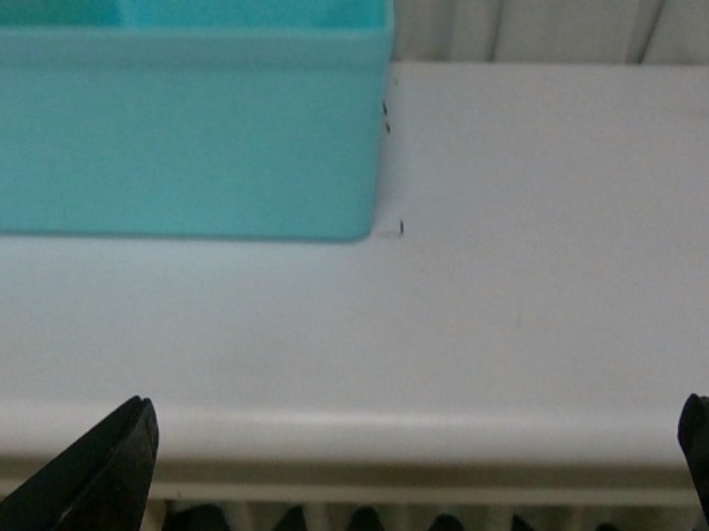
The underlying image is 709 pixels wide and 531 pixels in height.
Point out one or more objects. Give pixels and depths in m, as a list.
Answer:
- table (564, 286): 0.341 m

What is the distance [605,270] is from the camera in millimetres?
355

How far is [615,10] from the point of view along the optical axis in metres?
0.599

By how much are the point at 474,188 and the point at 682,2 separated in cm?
33.6

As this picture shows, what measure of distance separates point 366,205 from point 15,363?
0.189 meters

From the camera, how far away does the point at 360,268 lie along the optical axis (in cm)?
34.8

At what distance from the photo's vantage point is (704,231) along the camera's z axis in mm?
401

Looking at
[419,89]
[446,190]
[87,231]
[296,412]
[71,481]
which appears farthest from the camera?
[419,89]

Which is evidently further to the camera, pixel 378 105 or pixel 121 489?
pixel 378 105

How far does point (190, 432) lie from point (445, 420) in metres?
0.102

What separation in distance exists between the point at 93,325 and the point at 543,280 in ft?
0.744

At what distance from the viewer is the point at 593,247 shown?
37.5 cm

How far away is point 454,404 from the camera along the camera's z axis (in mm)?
268

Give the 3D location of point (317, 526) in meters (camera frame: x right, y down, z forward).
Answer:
(-0.048, 0.343, 0.854)

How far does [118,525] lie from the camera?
0.287 feet

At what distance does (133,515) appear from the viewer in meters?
0.092

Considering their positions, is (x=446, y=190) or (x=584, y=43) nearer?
(x=446, y=190)

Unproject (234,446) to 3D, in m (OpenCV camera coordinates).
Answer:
(-0.048, 0.072, 0.259)
